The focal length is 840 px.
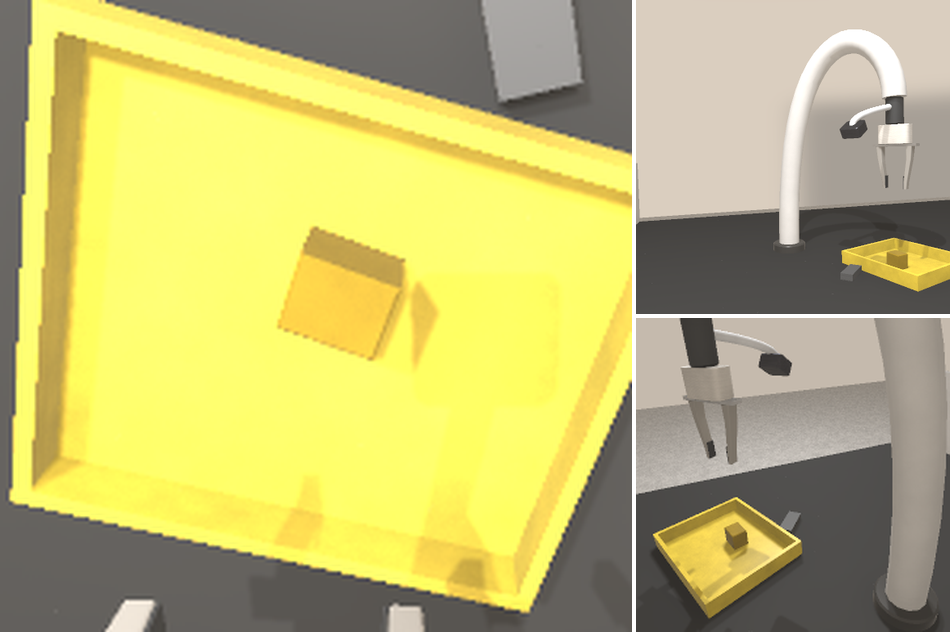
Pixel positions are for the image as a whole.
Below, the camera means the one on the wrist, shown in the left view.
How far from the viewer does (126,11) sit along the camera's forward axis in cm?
29.8

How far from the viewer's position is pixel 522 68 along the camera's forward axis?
277 mm

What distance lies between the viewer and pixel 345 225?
31.8 centimetres

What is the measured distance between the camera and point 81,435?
37.0 centimetres

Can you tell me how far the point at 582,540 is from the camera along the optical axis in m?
0.36
